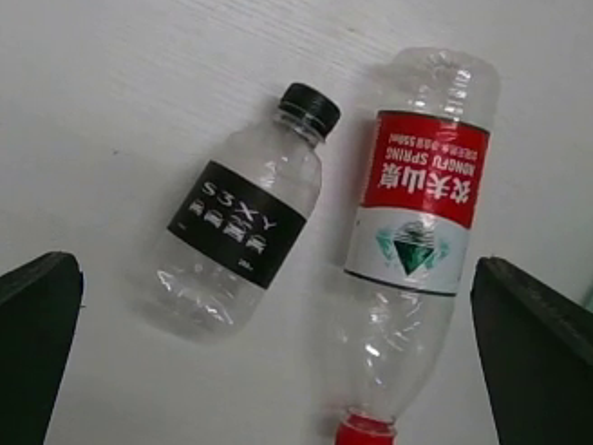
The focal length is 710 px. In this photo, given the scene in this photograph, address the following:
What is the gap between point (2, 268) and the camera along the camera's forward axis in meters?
0.379

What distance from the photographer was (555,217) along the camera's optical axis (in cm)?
44.3

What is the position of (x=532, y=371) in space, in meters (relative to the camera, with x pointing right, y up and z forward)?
(0.037, -0.023, 0.113)

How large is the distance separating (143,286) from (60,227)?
5.5 cm

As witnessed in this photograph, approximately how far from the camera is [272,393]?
0.415 metres

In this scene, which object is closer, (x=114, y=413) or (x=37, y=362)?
(x=37, y=362)

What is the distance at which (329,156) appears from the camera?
410 millimetres

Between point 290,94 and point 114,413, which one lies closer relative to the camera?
point 290,94

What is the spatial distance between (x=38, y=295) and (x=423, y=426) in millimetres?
349

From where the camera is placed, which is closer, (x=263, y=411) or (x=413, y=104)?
(x=413, y=104)

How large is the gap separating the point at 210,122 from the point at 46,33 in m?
0.099

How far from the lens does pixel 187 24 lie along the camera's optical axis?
386 mm

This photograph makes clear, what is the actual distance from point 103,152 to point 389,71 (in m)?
0.167

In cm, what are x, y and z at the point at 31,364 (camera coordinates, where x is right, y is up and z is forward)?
(-4.7, -2.5, 12.8)

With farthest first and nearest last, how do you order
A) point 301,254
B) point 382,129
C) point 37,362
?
point 301,254 → point 382,129 → point 37,362

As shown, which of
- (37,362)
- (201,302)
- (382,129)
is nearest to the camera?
(37,362)

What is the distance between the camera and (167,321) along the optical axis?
0.399 meters

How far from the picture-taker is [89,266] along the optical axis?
1.272 ft

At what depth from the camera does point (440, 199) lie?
0.361 m

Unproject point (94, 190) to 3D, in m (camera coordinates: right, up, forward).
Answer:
(-0.109, 0.017, 0.385)

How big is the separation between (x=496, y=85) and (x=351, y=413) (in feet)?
0.631

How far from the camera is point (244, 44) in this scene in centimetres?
39.4

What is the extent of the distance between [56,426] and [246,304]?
133 mm
